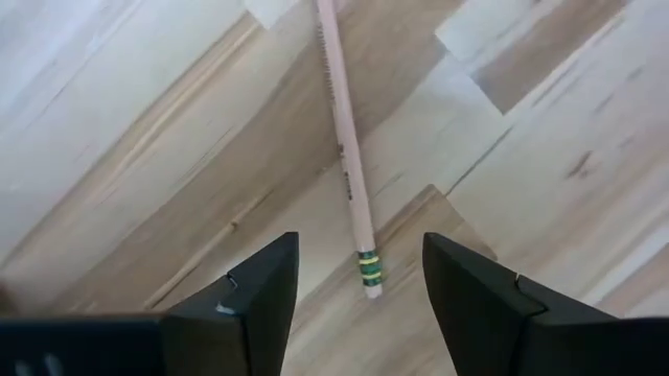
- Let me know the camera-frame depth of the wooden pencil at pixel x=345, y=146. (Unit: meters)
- 0.134 m
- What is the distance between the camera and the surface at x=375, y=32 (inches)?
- 5.1 in
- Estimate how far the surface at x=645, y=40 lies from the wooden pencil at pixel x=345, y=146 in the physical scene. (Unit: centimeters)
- 12.5 cm
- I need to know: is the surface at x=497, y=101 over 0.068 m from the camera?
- yes
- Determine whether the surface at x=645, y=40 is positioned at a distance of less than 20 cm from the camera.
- yes
